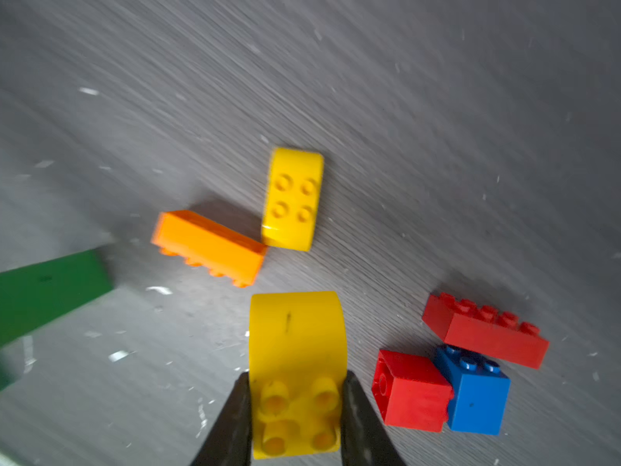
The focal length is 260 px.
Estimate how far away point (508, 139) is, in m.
0.175
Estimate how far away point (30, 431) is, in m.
0.207
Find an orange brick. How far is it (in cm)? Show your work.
Position in the image: (189, 237)
Edges: (157, 223), (259, 269)
Apparent span = sqrt((259 - 157)**2 + (269 - 223)**2) = 112 px
Actual span ~ 6.5 cm
Depth = focal length * actual span / apparent span = 260 * 6.5 / 112 = 15.1 cm
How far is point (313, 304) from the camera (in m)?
0.093
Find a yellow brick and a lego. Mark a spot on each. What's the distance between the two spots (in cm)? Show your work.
Yellow brick: at (295, 170), depth ~ 16.0 cm
Lego: at (298, 334), depth ~ 8.6 cm
Gap in the image plane ~ 6.7 cm
Depth gap = 16.0 - 8.6 = 7.4 cm
Total distance = sqrt(gap in the image plane**2 + depth gap**2) = sqrt(6.7**2 + 7.4**2) = 10.0 cm
